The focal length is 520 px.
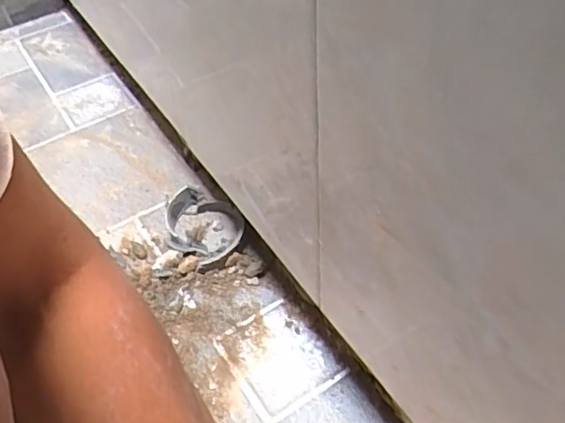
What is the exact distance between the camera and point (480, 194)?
19.4 centimetres

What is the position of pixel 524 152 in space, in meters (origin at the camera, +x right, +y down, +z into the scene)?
(0.076, -0.019, 0.167)

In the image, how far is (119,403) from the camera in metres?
0.250

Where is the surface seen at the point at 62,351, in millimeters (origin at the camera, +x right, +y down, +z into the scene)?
(-104, 66, 246)

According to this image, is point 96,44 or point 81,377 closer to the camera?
point 81,377

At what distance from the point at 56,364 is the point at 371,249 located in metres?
0.174

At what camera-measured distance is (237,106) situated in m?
0.835

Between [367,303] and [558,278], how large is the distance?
168mm

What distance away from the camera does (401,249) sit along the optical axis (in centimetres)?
27.2

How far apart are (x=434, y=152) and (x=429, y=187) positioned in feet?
0.064

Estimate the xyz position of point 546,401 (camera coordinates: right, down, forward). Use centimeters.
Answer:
(11.1, 8.0, 22.2)

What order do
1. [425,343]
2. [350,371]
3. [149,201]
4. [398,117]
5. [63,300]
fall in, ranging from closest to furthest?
[398,117], [63,300], [425,343], [350,371], [149,201]

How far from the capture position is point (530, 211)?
177 mm

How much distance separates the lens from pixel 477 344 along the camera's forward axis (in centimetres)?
24.6

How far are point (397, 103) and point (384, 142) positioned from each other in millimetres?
24

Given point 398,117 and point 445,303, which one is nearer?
point 398,117

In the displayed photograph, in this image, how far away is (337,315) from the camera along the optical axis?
38.5 cm

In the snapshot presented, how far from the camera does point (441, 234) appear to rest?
9.18 inches

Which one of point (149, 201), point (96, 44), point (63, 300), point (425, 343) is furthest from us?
point (96, 44)

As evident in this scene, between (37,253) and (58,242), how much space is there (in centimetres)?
1.1

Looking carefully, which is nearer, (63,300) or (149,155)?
(63,300)

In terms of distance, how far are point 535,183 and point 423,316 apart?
13.1cm

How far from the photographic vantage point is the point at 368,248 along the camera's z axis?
301mm
